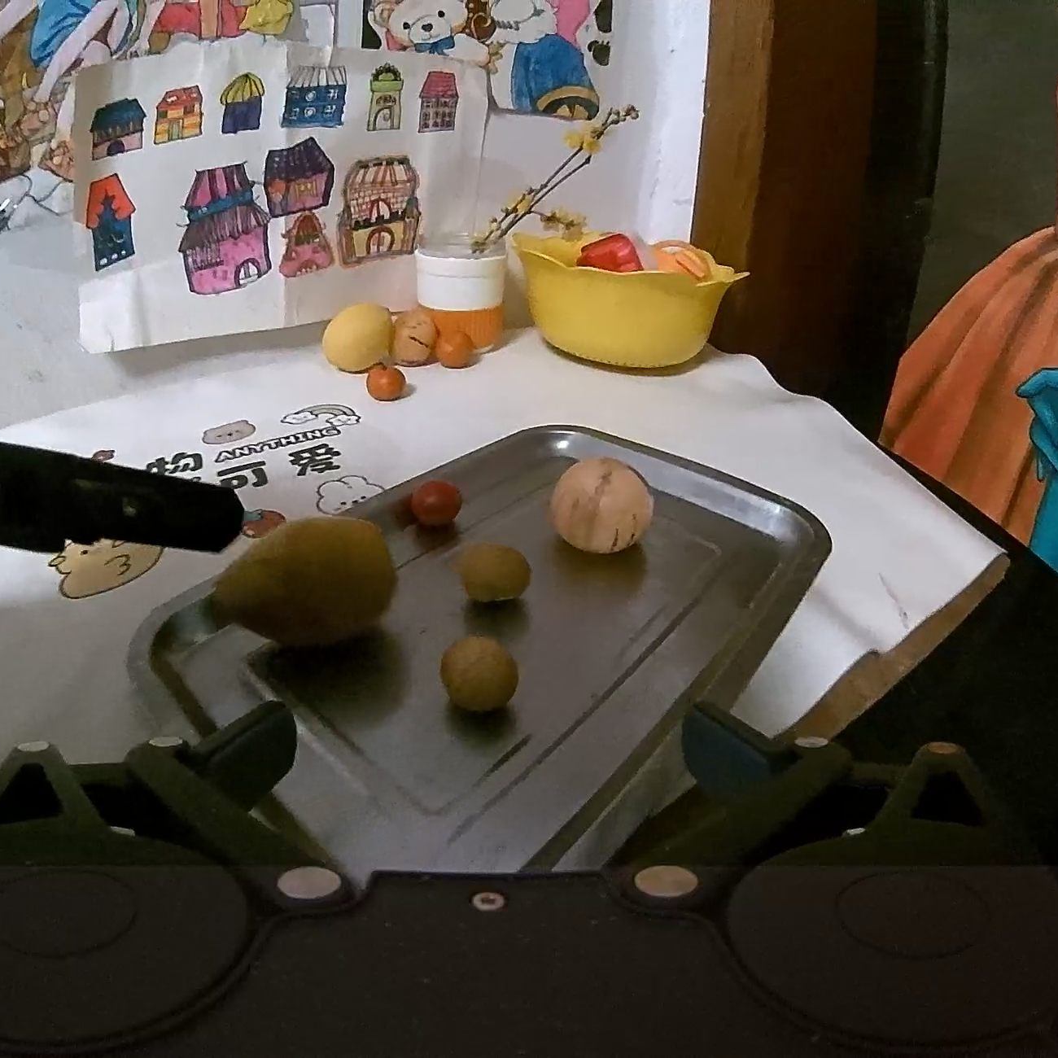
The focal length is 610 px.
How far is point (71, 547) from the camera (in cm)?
28.2
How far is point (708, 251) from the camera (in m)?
0.546
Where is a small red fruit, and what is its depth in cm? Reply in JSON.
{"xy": [436, 501], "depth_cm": 30.2}
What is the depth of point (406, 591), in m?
0.268
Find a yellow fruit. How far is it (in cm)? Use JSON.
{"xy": [358, 335], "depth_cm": 46.0}
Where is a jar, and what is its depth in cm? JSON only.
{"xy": [462, 297], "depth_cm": 48.6}
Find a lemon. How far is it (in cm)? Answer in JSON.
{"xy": [494, 572], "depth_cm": 24.9}
